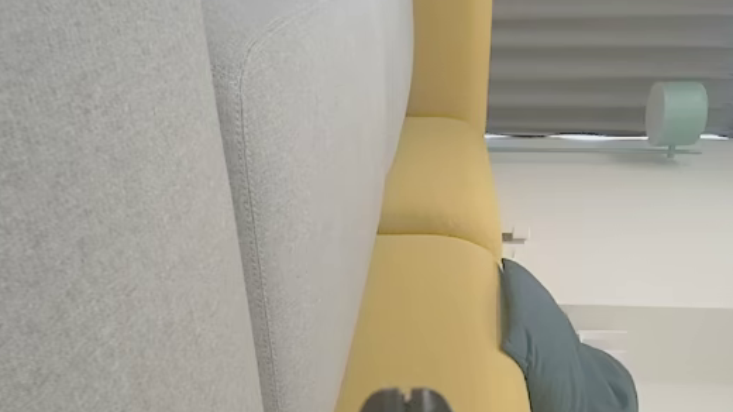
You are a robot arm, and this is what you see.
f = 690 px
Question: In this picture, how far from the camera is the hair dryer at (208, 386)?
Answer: hair dryer not found

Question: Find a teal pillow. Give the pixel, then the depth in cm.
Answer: (571, 376), 134 cm

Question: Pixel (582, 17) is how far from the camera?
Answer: 361 cm

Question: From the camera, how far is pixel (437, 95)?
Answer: 282 cm

